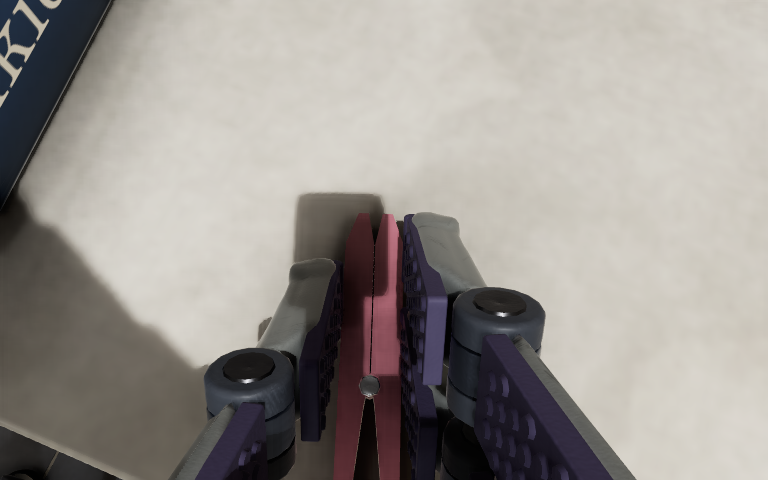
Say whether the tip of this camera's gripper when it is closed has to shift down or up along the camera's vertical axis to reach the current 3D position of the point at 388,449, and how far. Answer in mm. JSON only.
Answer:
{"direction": "down", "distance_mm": 32}

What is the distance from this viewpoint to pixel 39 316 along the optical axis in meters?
0.15

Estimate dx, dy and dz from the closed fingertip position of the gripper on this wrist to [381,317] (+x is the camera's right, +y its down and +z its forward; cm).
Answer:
(0.2, 0.1, 1.7)

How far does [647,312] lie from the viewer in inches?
6.30

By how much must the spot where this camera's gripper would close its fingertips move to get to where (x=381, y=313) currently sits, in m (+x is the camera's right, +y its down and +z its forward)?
(0.002, 0.000, 0.017)

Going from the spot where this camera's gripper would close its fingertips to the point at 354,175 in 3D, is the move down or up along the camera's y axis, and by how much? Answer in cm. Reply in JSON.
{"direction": "up", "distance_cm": 4.0}

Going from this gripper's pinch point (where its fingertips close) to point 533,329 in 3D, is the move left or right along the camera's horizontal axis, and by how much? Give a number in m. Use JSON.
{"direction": "right", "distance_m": 0.026}

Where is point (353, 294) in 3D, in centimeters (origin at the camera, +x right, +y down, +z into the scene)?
(-0.8, 1.5, 14.7)

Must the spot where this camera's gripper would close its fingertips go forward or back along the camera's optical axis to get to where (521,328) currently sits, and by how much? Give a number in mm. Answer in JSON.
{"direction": "back", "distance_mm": 46}

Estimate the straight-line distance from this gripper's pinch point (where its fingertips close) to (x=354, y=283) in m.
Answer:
0.02

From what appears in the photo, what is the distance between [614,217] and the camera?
169 millimetres

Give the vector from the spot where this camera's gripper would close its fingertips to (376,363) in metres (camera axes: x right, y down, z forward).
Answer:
(0.001, 0.012, 0.013)

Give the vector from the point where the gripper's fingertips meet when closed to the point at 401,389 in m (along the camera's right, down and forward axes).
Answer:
(0.008, 0.022, 0.023)

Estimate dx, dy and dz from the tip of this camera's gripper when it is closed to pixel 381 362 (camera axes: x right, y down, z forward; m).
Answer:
(0.002, 0.012, 0.013)

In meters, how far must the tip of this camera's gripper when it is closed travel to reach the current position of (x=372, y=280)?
0.02

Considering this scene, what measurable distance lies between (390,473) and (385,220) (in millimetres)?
66

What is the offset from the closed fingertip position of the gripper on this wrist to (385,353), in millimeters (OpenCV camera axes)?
(3, 10, 14)

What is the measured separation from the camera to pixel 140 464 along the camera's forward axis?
14.4 cm
